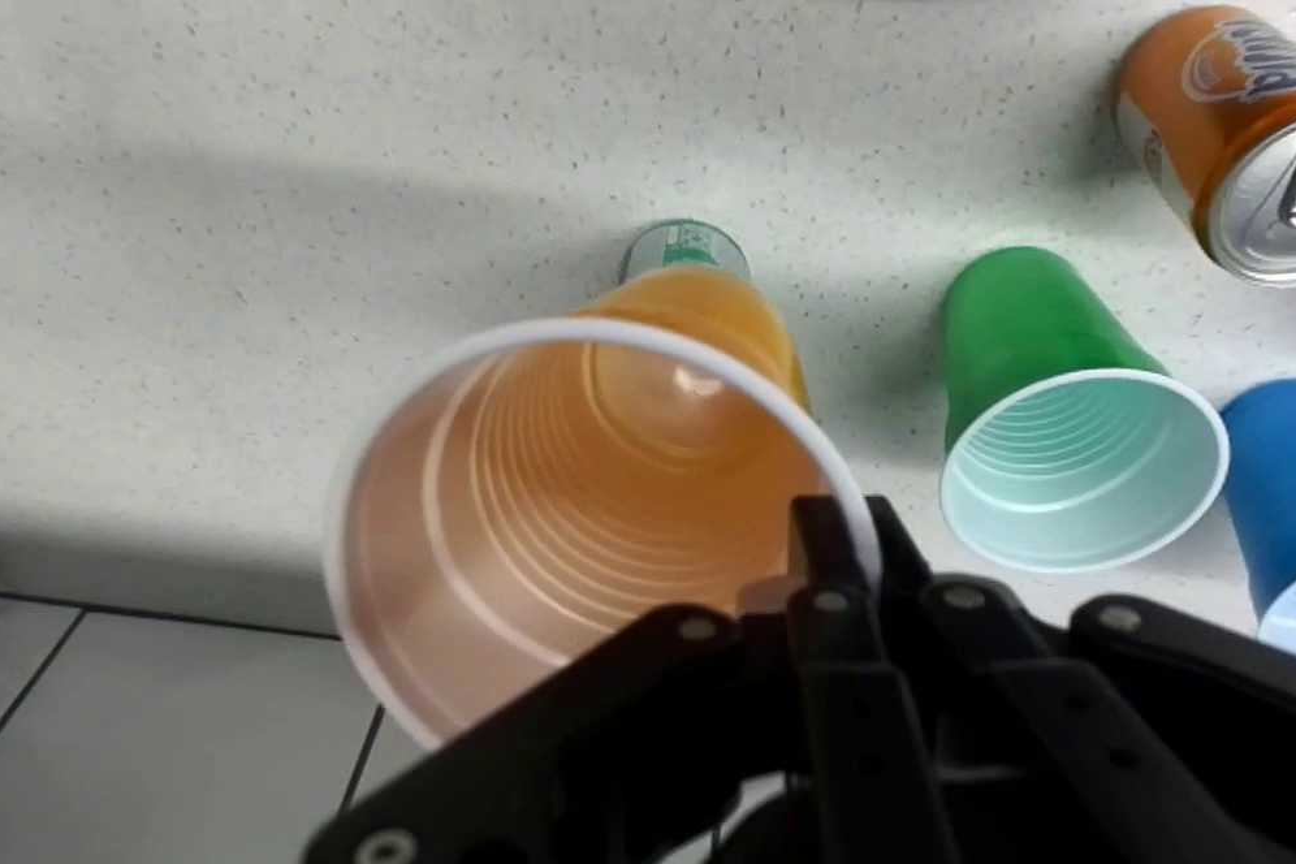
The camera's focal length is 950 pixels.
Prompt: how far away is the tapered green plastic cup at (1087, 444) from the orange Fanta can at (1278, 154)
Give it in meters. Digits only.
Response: 0.13

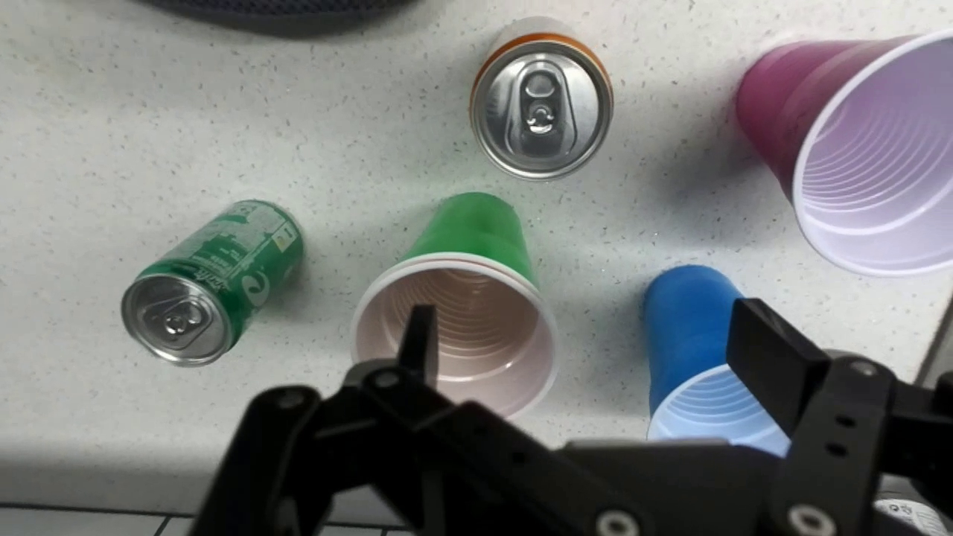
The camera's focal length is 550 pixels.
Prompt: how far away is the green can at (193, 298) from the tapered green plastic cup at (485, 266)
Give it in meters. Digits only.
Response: 0.15

